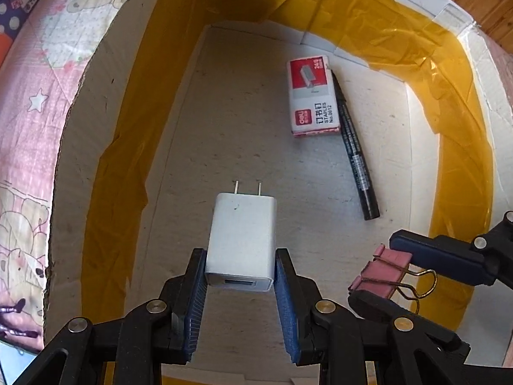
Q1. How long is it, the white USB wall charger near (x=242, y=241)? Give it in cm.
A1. ~4.2 cm

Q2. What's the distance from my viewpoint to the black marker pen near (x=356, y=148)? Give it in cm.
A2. ~18.5 cm

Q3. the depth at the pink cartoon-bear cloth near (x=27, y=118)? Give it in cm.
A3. ~19.4 cm

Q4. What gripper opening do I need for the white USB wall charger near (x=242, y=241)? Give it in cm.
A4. ~2.7 cm

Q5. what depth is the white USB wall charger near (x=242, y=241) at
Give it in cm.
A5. ~10.6 cm

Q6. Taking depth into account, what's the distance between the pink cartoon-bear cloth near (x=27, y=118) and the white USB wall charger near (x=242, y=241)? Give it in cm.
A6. ~24.6 cm

